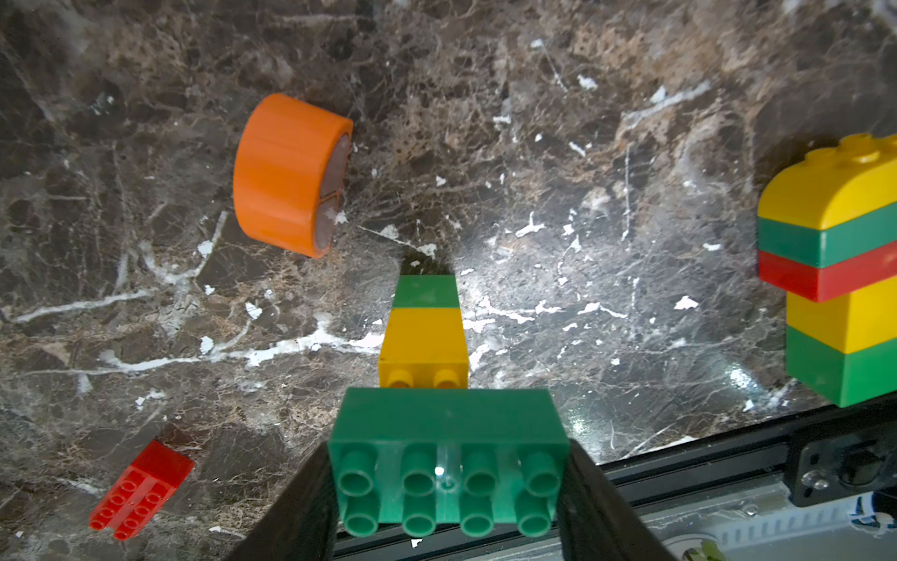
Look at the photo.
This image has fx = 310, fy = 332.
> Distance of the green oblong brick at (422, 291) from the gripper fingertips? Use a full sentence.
The separation between the fingertips and the green oblong brick at (422, 291) measures 78 mm.
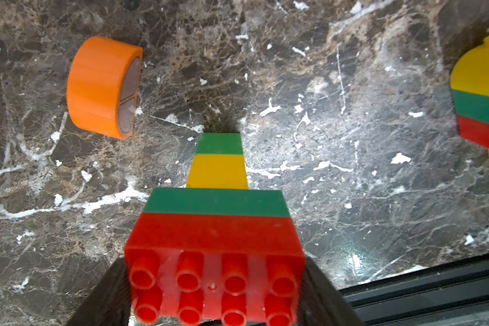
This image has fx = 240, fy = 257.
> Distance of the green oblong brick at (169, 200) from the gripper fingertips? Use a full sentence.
The separation between the fingertips and the green oblong brick at (169, 200) measures 33 mm.
